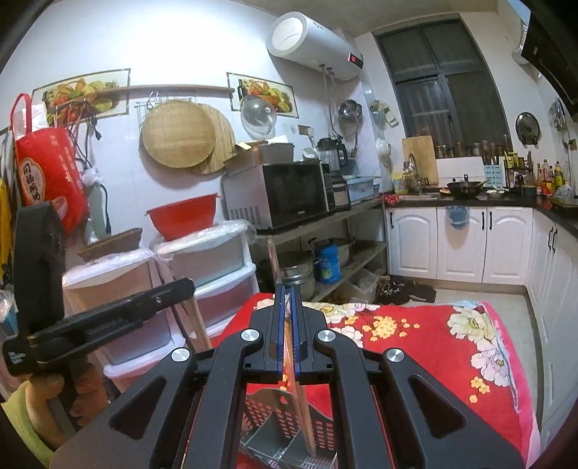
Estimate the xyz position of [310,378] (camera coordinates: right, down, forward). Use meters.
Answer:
(0.008, 0.049, 0.065)

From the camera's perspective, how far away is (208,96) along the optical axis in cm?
97.8

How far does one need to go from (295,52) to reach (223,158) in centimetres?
93.7

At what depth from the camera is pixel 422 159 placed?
1.67 meters

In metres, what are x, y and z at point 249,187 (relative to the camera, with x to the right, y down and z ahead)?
(-0.156, -0.205, 0.899)

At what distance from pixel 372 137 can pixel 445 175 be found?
2.508 feet

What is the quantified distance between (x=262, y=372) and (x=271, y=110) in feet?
4.45

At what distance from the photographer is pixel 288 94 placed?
1389 mm

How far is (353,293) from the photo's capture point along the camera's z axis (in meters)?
1.31

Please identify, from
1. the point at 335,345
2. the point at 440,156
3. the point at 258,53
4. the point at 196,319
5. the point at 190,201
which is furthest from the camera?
the point at 440,156

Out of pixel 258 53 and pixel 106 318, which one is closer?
pixel 106 318

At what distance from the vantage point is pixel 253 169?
85.5 cm

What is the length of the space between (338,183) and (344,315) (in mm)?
827

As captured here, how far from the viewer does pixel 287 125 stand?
1.39 meters

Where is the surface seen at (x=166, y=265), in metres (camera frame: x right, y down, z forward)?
(-0.373, 0.089, 0.613)

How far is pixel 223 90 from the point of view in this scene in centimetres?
103.0

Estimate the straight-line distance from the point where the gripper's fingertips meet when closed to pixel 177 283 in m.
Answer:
0.10

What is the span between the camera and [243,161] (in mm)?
906

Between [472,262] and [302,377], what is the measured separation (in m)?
1.76

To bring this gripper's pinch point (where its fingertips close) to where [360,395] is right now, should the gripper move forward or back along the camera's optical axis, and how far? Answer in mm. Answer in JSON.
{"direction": "back", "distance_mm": 80}

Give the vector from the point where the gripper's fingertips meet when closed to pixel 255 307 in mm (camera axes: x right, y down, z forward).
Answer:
(-101, 186, 542)

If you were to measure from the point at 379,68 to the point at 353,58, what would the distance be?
545 mm

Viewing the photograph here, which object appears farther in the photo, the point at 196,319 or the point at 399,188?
the point at 399,188

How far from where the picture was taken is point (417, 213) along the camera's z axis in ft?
4.70

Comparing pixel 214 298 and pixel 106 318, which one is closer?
pixel 106 318

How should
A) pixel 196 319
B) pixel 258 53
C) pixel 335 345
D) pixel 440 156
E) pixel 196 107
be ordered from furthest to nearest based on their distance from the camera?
pixel 440 156 → pixel 258 53 → pixel 196 107 → pixel 196 319 → pixel 335 345

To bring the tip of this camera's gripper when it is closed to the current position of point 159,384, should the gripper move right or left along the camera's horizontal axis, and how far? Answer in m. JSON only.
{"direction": "left", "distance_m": 0.043}
